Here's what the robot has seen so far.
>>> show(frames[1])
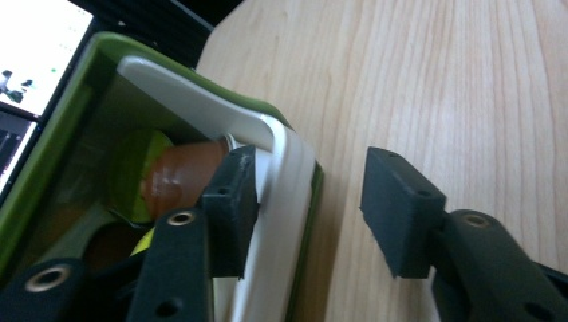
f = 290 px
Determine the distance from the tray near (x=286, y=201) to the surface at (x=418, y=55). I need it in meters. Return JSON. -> {"value_m": 0.115}
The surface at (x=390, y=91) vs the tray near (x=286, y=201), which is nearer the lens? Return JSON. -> {"value": "tray near (x=286, y=201)"}
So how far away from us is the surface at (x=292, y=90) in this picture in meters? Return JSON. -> {"value_m": 0.246}
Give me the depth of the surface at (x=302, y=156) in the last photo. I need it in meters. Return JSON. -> {"value_m": 0.121}
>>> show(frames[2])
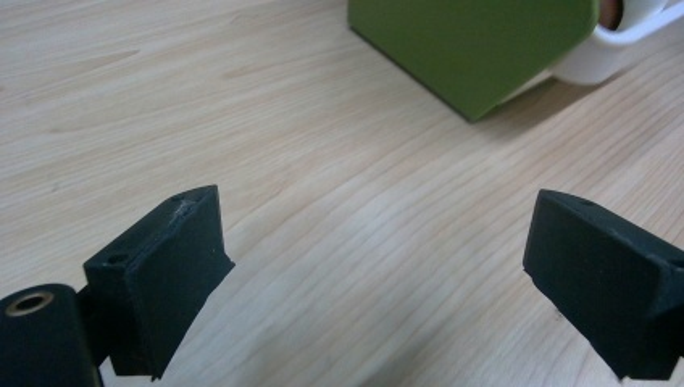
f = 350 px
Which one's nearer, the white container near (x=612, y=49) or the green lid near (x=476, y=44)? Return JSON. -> {"value": "white container"}
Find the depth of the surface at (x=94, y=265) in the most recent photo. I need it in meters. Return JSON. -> {"value_m": 0.060}
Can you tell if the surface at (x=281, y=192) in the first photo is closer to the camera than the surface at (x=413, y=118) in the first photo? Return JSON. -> {"value": true}
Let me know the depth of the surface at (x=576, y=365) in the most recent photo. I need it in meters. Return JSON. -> {"value_m": 0.119}
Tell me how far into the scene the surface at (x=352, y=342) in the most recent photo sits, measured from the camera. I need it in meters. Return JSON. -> {"value_m": 0.121}
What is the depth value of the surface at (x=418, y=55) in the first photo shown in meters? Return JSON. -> {"value_m": 0.160}
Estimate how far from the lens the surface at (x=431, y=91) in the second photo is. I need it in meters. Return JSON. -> {"value_m": 0.205}
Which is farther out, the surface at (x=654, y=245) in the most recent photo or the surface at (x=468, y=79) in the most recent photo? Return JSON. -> {"value": "surface at (x=468, y=79) in the most recent photo"}
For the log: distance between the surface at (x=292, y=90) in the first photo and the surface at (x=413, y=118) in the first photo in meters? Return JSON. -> {"value_m": 0.121}
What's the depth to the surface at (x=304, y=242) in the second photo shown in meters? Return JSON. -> {"value_m": 0.144}
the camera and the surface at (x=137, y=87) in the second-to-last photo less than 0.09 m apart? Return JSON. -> {"value": false}
